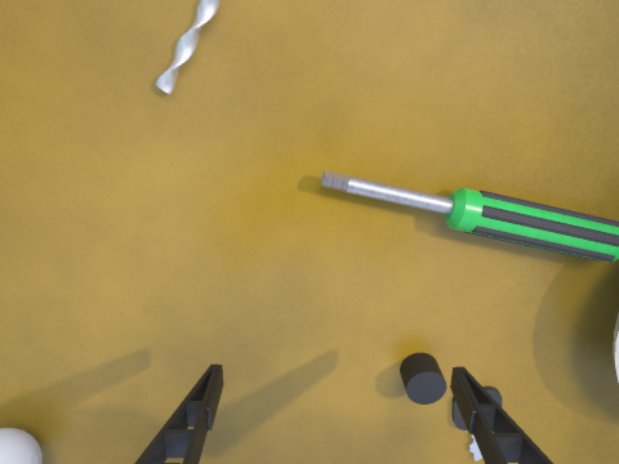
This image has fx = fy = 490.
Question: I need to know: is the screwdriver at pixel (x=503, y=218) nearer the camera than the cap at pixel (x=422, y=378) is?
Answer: Yes.

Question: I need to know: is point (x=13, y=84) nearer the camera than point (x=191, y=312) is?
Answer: Yes.

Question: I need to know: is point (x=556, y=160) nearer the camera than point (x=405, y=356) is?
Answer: Yes.

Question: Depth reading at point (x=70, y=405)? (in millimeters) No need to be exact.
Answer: Roughly 236 mm.

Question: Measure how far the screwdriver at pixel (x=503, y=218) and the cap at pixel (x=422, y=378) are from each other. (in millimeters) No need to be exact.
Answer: Roughly 81 mm.

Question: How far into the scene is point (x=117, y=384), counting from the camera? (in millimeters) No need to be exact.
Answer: Roughly 232 mm.

